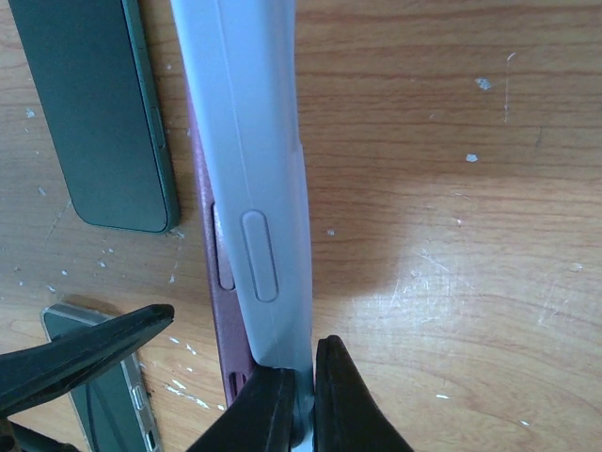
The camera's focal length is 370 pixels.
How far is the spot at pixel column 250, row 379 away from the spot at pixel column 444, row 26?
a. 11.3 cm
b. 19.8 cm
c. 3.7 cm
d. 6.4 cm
a.
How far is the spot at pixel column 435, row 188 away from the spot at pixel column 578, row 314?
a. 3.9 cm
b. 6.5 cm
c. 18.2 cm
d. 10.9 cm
b.
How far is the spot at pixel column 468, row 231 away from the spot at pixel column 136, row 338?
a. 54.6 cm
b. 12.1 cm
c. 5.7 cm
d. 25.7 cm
b.
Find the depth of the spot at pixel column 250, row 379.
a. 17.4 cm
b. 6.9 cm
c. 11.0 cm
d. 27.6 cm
b.
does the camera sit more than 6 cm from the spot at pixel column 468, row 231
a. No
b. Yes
b.
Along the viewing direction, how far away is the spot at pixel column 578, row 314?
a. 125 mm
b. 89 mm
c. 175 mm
a.
